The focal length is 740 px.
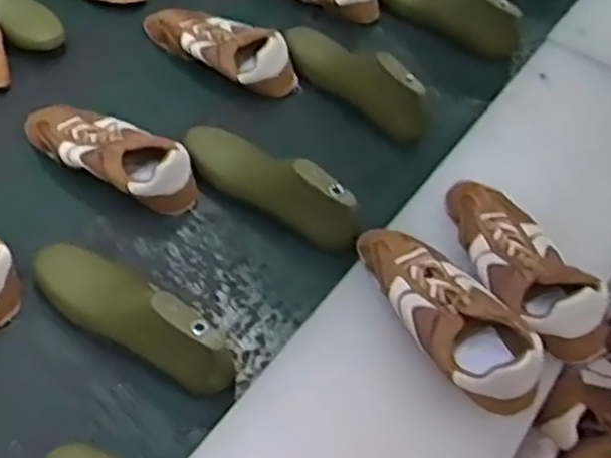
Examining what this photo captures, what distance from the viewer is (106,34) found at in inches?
44.79

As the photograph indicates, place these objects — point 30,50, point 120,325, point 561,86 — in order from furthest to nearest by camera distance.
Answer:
1. point 561,86
2. point 30,50
3. point 120,325

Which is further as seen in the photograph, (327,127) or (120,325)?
(327,127)

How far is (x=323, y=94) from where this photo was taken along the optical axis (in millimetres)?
1084

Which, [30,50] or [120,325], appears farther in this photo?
[30,50]

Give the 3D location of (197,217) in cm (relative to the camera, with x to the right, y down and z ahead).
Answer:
(-13.5, -1.4, 92.9)

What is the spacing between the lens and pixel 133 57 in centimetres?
111.5

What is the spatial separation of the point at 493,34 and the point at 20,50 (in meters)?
0.732

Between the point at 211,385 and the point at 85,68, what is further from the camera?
the point at 85,68

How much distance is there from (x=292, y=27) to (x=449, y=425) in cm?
66.7

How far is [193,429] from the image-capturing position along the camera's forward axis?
2.463 ft

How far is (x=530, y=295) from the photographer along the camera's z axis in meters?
0.852

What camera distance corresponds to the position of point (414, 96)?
1020 mm

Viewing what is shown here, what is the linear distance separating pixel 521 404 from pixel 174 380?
0.354m

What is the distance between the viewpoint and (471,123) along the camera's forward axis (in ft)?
3.601

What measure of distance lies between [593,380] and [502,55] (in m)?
0.536

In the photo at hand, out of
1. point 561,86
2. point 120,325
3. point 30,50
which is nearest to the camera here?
point 120,325

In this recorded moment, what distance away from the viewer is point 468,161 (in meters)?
1.105

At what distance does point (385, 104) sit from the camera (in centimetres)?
104.6

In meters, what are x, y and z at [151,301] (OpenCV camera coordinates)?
(-0.153, 0.072, 0.733)

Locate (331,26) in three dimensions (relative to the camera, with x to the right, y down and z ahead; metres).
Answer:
(0.041, -0.328, 1.210)

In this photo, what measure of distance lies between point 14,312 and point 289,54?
550 millimetres

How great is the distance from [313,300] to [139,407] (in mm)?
233
